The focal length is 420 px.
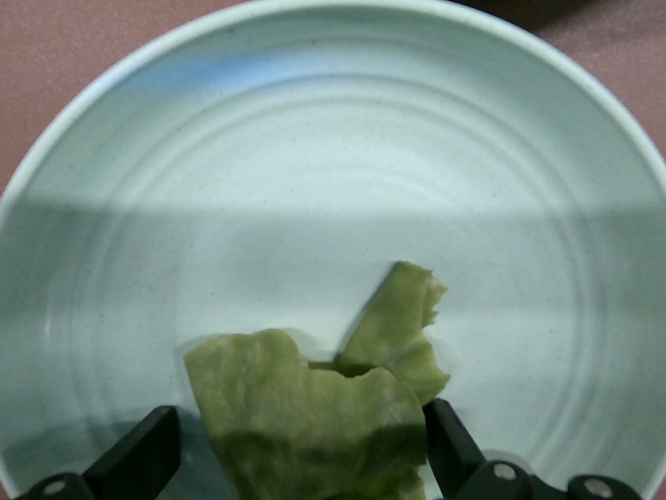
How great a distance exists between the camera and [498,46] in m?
0.099

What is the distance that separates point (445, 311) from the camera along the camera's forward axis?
0.134 metres

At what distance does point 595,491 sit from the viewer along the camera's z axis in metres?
0.092

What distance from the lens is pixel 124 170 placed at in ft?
0.368

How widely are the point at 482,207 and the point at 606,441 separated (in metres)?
0.083

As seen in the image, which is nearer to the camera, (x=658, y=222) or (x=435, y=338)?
(x=658, y=222)

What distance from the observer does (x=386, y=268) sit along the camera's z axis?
130 mm

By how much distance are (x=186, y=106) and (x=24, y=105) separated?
0.053m

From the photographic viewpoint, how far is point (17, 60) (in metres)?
0.118

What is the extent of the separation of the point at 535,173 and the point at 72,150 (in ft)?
0.402

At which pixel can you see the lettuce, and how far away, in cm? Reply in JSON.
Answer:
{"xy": [310, 422], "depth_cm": 12.0}

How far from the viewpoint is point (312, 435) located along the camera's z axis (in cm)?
12.0

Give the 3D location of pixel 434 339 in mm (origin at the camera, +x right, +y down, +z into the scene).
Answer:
(33, 29, 136)

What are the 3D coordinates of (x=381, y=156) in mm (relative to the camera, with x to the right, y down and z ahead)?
(14, -27, 122)

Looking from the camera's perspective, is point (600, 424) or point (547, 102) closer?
point (547, 102)

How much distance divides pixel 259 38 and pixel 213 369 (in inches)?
3.62

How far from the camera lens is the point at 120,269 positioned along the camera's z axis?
0.403 feet
